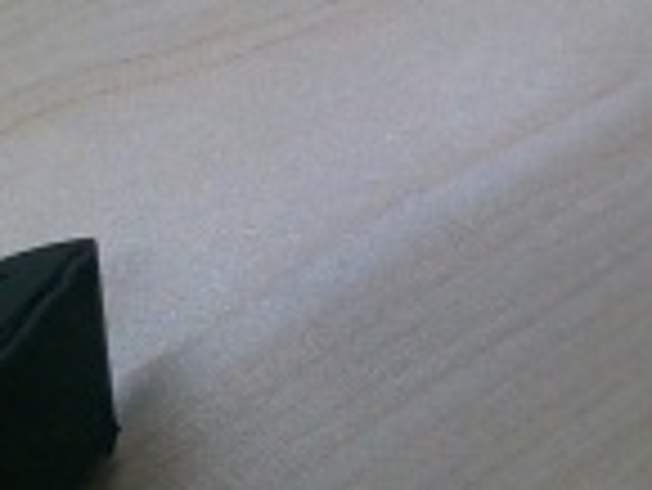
[request] Which is closer to the camera if you compare the surface at x=492, y=33 and the surface at x=595, y=460? Use a full sentence.
[reply] Comparing the surface at x=492, y=33 with the surface at x=595, y=460, the nearer to the camera is the surface at x=595, y=460.
[request] How far does the surface at x=42, y=330 lie from the point of view of this shot? Use a full sentence.
[reply] The surface at x=42, y=330 sits 8.1 centimeters from the camera.
[request] If I'm looking through this camera, how far away is the surface at x=510, y=357? Use a full sentence.
[reply] The estimated depth of the surface at x=510, y=357 from the camera is 10.8 centimeters.
[request] What is the distance between the camera and the surface at x=438, y=168? Use a full sentence.
[reply] From the lens, the surface at x=438, y=168 is about 11.9 centimeters away.
[request] Is the gap between the camera and the surface at x=420, y=334 smaller than 5 centimeters? (yes/no)
[reply] No.
[request] Checking: how far is the surface at x=595, y=460 from the surface at x=492, y=33? Use a full sentence.
[reply] Taking depth into account, the surface at x=595, y=460 and the surface at x=492, y=33 are 5.7 centimeters apart.
[request] Say whether the surface at x=182, y=375 is located less than 30 centimeters from the camera that shot this. (yes/no)
[reply] Yes.
